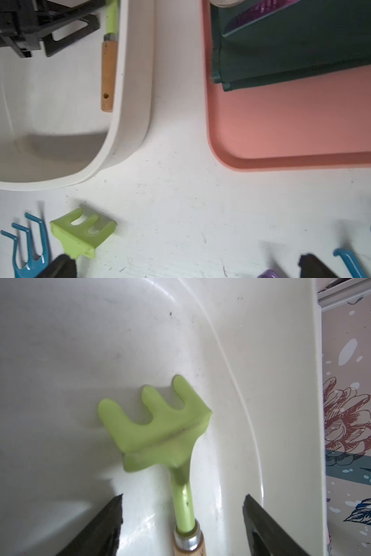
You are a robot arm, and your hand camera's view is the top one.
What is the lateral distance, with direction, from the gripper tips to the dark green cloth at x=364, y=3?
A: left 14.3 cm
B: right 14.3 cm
B
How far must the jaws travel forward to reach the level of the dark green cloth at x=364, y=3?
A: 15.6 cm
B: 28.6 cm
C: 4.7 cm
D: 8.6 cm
A
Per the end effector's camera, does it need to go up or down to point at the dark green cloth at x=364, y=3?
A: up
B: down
A
